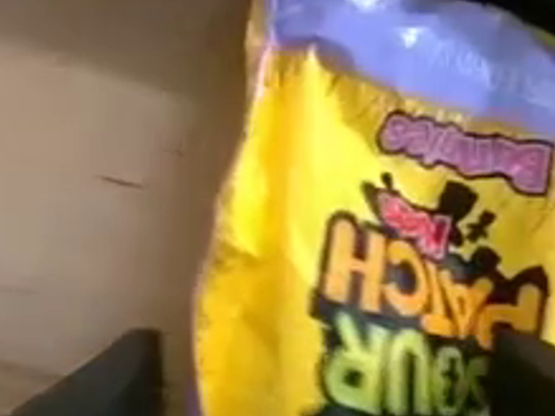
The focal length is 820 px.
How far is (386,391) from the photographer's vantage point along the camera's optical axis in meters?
0.096

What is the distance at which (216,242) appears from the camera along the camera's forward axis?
0.091m

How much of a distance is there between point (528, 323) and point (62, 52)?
69 millimetres

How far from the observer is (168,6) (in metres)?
0.108

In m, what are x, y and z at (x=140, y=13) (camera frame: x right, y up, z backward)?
(-0.018, 0.025, -0.107)

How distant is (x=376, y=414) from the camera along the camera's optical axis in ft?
0.312

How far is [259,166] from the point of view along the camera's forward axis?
0.308 ft

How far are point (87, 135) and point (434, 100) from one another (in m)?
0.044

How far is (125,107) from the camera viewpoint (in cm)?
10.7

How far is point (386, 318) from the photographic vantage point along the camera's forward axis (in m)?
0.097

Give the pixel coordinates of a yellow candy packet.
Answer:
(421, 277)

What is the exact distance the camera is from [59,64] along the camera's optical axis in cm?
10.5

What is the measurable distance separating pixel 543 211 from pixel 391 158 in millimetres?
23

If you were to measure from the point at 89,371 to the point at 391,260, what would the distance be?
37 millimetres

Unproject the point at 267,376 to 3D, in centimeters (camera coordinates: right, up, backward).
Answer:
(-0.1, -1.9, -9.1)
